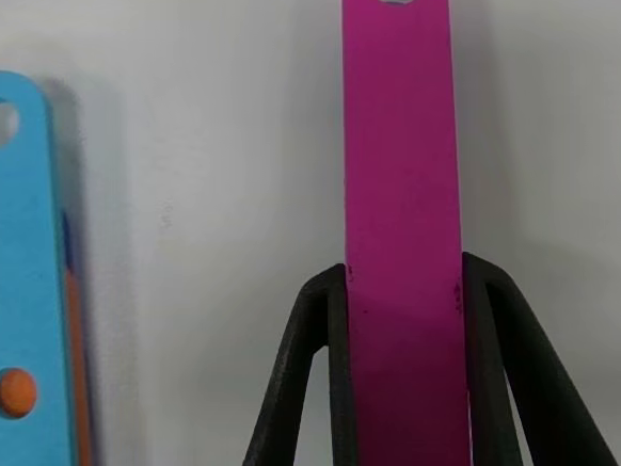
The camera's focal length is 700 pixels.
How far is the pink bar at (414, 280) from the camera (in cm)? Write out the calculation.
Actual span: about 2.0 cm
Opposite edges: (345, 284), (462, 278)
Span in the image = sqrt((462 - 345)^2 + (284 - 278)^2) = 117 px
Distance = focal length * actual span / span in the image = 700 * 2.0 / 117 = 12.0 cm
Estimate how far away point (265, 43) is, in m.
0.138
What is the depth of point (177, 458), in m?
0.133
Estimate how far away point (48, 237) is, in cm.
12.5
